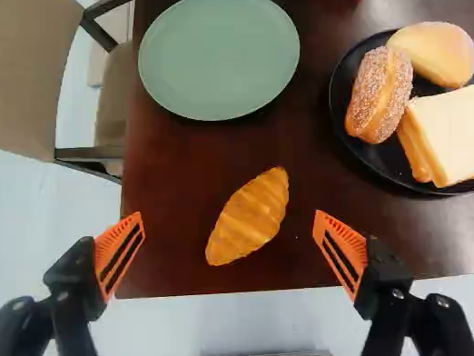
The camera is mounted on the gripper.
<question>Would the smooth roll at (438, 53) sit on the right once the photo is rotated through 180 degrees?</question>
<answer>no</answer>
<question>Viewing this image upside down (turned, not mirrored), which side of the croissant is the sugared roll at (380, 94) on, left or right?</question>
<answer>left</answer>
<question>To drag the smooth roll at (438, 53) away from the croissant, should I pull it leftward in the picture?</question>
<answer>no</answer>
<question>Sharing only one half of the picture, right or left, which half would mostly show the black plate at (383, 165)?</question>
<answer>right</answer>
